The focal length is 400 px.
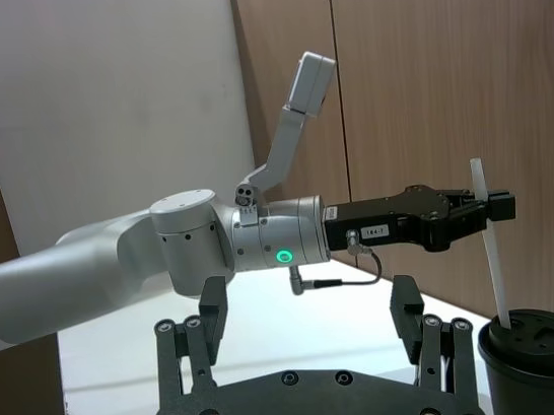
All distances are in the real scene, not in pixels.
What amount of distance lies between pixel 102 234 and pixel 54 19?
67.6cm

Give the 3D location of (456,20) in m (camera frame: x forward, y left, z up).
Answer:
(0.475, -0.218, 0.227)

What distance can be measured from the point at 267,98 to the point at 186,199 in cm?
61.5

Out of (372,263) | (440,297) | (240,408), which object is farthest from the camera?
(372,263)

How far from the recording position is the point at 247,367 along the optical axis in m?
0.52

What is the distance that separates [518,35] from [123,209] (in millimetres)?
822

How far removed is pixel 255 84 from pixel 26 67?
1.551 feet

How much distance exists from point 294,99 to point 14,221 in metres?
0.78

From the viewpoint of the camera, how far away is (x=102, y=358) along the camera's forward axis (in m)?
0.60

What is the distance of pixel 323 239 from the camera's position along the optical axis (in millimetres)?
328

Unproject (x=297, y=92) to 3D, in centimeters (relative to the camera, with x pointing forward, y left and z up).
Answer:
(29.9, -1.6, 8.6)

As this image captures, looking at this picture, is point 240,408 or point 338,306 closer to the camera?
point 240,408

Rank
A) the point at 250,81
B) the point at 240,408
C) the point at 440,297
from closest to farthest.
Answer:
the point at 240,408 < the point at 440,297 < the point at 250,81

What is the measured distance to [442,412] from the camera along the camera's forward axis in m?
0.10

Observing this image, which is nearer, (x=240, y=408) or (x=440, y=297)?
(x=240, y=408)

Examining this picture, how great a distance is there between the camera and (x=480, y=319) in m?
0.54

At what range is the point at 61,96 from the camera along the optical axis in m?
0.83

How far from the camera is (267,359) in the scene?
0.53 metres

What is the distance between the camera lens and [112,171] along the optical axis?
903 millimetres

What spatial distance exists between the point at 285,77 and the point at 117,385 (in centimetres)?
63.2

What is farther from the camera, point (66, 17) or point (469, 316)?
point (66, 17)

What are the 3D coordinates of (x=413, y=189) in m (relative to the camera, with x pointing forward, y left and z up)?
(0.347, -0.120, 0.016)

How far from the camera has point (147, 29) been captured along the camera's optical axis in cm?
88.4
